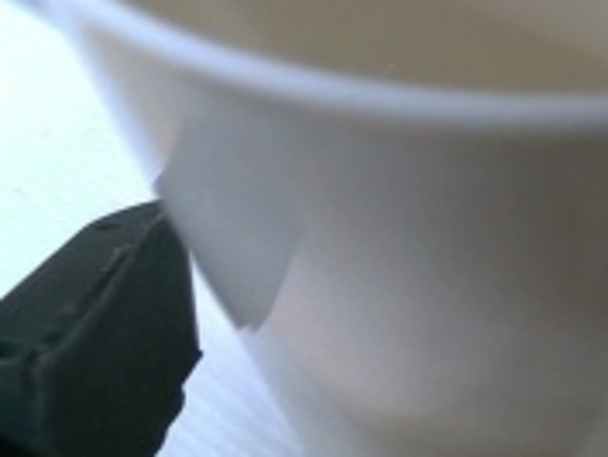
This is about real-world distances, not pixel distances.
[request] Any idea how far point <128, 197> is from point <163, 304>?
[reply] 9.0 cm
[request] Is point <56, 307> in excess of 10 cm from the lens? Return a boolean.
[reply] false
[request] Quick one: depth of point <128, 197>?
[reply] 17.1 cm
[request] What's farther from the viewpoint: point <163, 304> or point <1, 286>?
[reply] point <1, 286>
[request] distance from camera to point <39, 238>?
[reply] 16.8 cm
